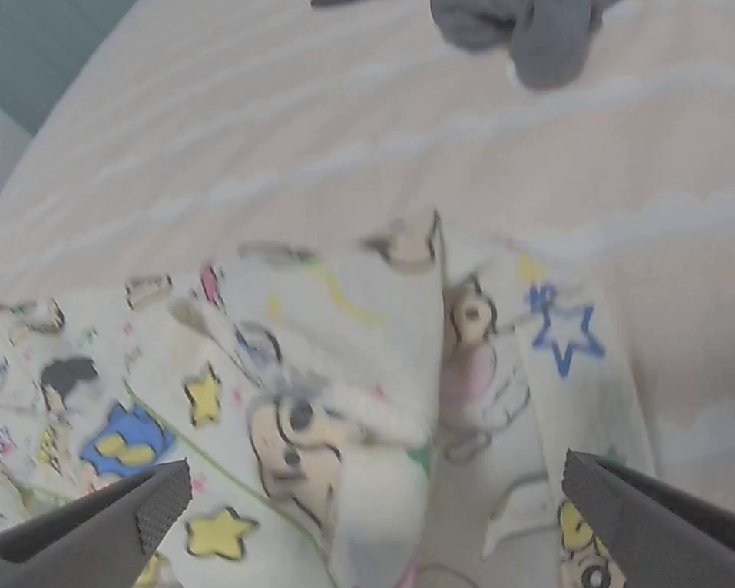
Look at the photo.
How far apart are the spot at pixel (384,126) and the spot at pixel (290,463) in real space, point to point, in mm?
173 millimeters.

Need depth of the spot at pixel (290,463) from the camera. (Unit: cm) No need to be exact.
12 centimeters.

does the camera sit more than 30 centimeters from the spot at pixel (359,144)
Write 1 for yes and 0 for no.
0

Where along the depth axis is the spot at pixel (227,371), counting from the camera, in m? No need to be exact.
0.14 meters.

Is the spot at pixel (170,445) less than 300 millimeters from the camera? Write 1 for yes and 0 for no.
1

